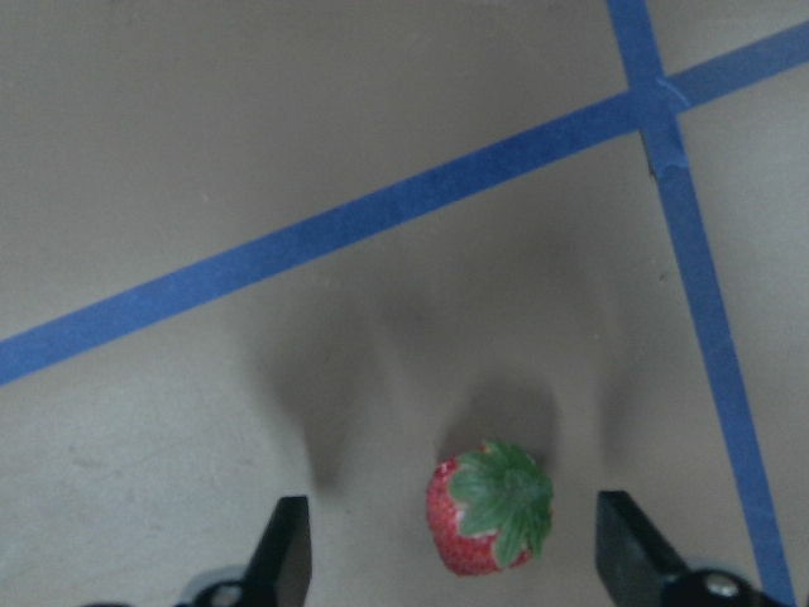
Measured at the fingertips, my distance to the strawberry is 3 centimetres.
